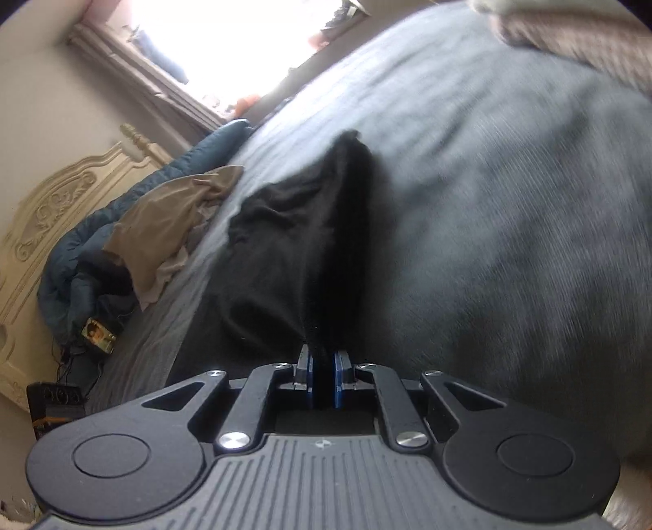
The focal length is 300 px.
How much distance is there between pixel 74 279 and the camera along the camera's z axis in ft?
2.86

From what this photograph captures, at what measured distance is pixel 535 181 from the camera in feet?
0.42

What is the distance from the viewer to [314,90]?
984 millimetres

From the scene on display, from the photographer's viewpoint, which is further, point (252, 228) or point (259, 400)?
point (252, 228)

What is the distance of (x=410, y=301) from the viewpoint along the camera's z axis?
150 mm

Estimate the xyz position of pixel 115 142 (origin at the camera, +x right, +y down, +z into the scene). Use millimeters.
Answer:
(-1471, -980, 1614)

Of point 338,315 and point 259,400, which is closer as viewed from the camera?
point 259,400

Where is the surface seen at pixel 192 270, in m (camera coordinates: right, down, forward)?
(-0.251, -0.022, 0.544)

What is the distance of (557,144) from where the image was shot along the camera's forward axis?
125 millimetres

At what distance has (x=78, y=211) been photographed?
1.24m

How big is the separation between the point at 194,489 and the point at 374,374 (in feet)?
0.21

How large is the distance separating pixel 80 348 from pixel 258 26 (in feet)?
8.91

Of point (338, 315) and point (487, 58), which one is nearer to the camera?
point (338, 315)

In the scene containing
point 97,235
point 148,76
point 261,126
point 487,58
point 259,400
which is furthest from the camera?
point 148,76

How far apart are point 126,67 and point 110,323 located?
2.13 m

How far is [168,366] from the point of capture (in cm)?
35.0

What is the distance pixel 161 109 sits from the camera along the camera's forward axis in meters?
1.91

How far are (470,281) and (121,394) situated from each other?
1.989ft

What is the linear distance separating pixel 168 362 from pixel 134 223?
597 millimetres

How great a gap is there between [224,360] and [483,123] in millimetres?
258

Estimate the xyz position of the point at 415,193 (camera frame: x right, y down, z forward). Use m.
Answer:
(0.062, -0.060, 0.195)

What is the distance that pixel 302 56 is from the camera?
2081 millimetres

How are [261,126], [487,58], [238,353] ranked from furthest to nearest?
[261,126]
[487,58]
[238,353]
